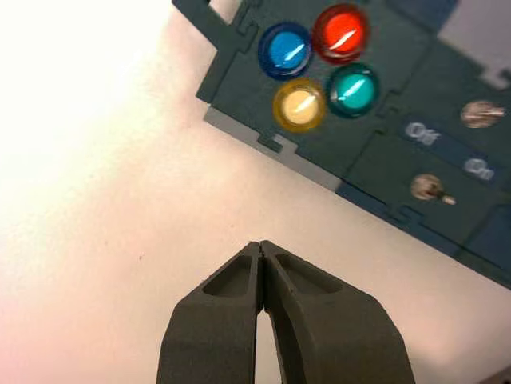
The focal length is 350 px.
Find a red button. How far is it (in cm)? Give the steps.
Position in the image: (341, 31)
Opposite edges: (316, 21), (365, 45)
Apparent size = sqrt((365 - 316)^2 + (45 - 21)^2) = 55 px
True size: about 3.3 cm
Depth = focal length * true size / apparent size = 350 * 3.3 / 55 = 21.0 cm
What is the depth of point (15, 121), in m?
0.320
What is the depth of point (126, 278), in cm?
36.3
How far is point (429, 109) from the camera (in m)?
0.221
